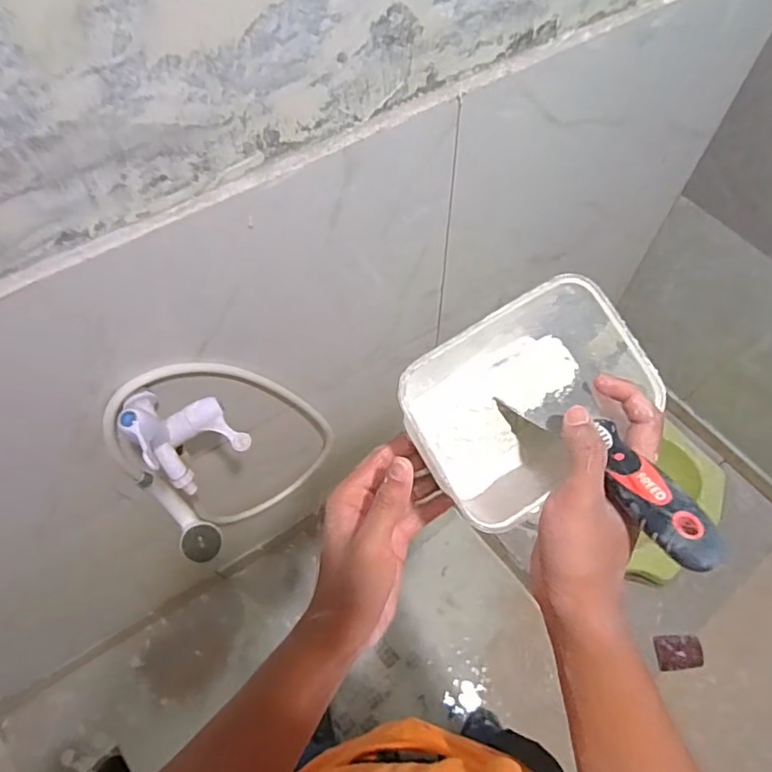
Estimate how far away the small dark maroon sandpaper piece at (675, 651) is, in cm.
127.0
